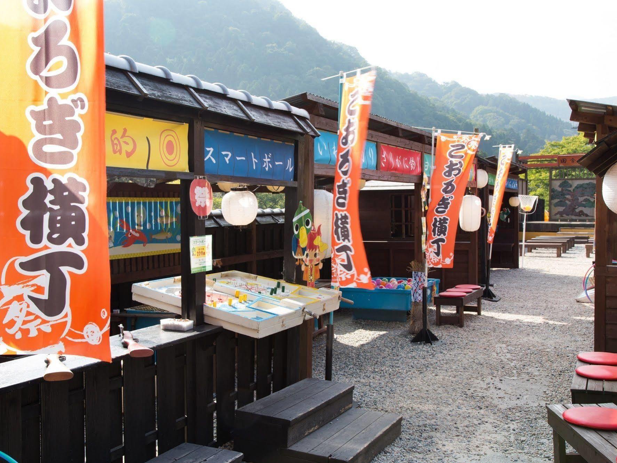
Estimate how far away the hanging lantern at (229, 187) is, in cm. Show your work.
Edge pixels: (217, 185), (240, 185)
True size ≈ 35.3 cm
Size in pixels = 240 - 217 = 23 px
Focal length ≈ 530 px
Distance = focal length × true size / size in pixels = 530 × 35.3 / 23 = 813.4 cm
